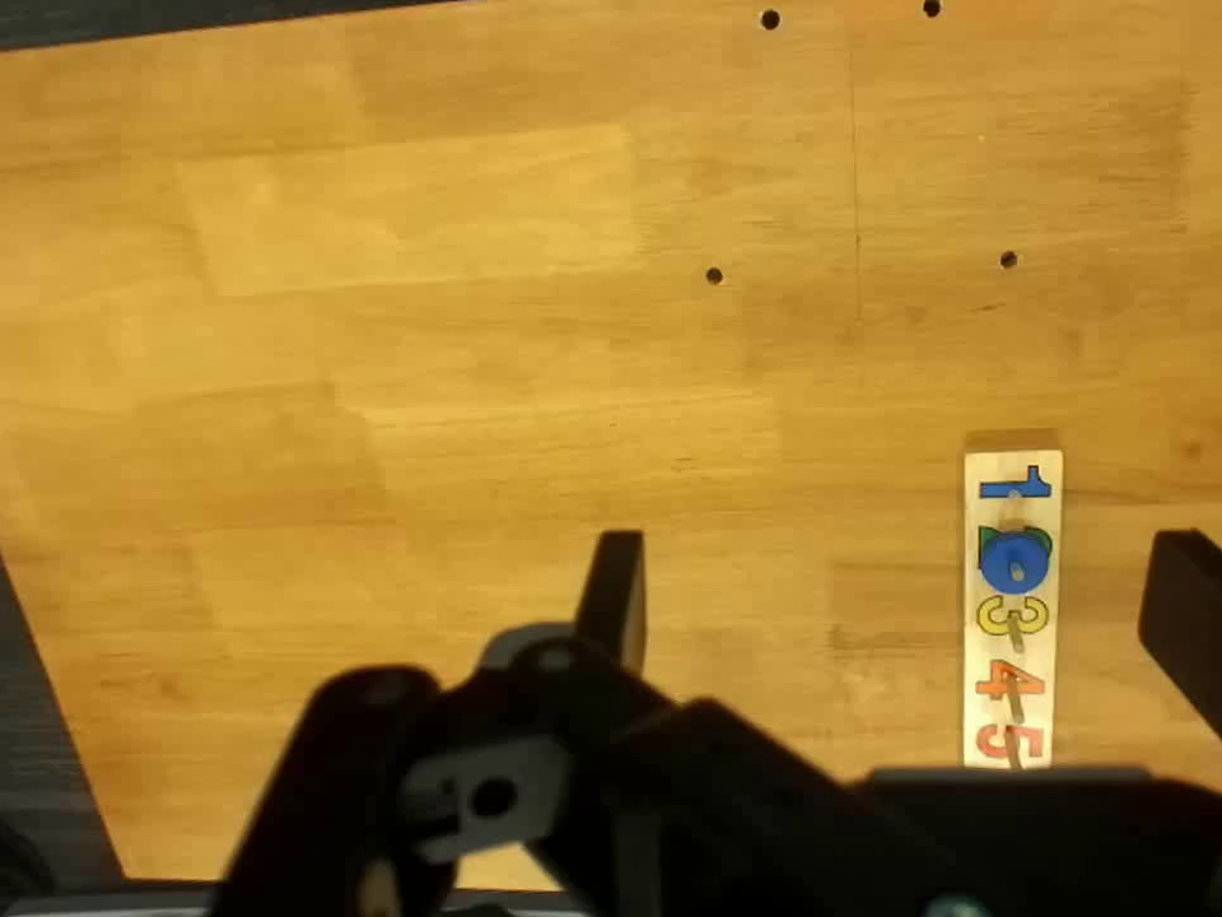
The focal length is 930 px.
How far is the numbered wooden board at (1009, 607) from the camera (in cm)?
54.0
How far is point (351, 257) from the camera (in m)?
0.553
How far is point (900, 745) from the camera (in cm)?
61.3
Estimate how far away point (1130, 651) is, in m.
0.566
